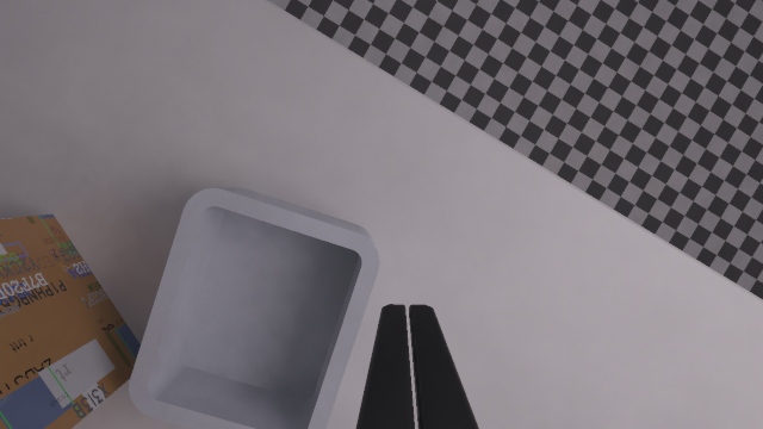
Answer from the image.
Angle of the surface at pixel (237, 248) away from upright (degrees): 90
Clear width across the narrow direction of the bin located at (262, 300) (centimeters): 8.3
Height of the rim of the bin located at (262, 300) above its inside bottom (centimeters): 4.6
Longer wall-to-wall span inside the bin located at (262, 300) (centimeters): 10.3
